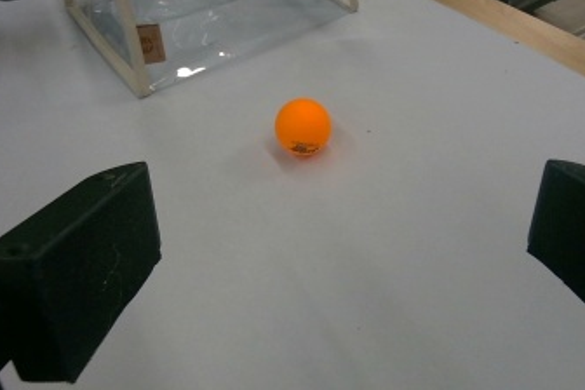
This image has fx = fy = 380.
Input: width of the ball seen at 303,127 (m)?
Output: 0.038 m
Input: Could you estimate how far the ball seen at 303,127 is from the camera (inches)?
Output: 10.0 in
